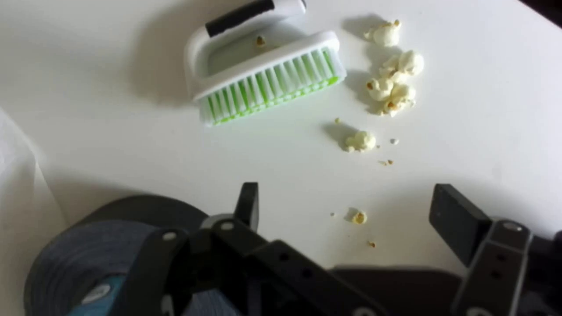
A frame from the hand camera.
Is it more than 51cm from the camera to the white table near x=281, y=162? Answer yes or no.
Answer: No.
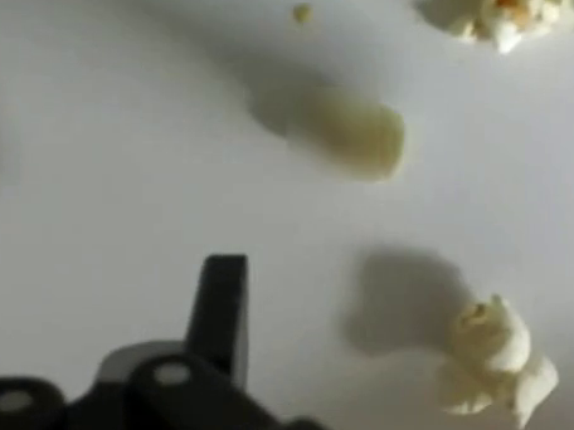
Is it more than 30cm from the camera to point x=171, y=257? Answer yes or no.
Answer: No.
